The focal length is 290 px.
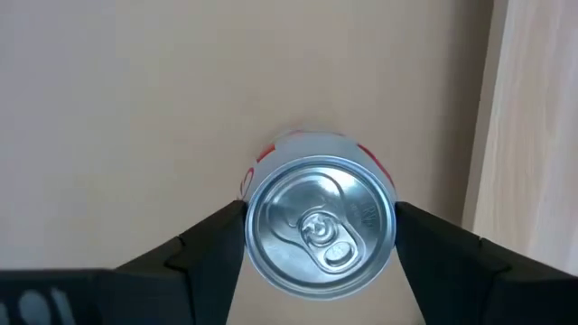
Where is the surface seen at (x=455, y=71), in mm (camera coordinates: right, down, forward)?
(115, -66, 206)

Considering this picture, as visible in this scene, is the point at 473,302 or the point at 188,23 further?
the point at 188,23

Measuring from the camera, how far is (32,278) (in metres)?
0.034

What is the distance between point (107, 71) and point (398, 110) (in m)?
0.193

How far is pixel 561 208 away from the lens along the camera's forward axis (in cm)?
19.7

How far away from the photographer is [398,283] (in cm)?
23.6

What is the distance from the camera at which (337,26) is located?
7.49 inches

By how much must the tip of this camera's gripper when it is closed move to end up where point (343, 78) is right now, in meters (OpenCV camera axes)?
(0.023, -0.077, 0.089)

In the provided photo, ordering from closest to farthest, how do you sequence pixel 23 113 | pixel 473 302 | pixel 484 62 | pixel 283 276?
pixel 473 302 < pixel 283 276 < pixel 23 113 < pixel 484 62

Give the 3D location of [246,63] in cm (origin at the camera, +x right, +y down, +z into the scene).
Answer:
(-3.1, -6.5, 18.8)

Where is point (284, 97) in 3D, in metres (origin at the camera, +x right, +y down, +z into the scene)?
(-0.006, -0.045, 0.196)

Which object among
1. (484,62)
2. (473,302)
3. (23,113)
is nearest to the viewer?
(473,302)

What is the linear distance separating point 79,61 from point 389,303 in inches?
11.10

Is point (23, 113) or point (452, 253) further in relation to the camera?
point (23, 113)

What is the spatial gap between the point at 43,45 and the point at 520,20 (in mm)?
280

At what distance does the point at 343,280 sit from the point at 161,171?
0.479 ft

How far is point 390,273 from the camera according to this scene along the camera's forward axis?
0.767 feet

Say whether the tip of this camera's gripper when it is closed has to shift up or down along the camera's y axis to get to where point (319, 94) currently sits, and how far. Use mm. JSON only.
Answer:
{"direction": "up", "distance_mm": 66}

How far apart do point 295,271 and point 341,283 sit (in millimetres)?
17

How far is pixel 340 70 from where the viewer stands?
19.6 centimetres

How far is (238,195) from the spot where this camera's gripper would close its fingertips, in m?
0.107

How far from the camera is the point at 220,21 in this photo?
182 mm

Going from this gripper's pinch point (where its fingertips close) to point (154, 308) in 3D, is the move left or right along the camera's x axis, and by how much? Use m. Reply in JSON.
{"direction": "left", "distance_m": 0.034}

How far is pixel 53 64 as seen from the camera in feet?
0.576

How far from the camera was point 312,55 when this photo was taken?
19.2 centimetres

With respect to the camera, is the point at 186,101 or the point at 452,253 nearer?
the point at 452,253

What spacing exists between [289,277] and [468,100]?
18.9cm
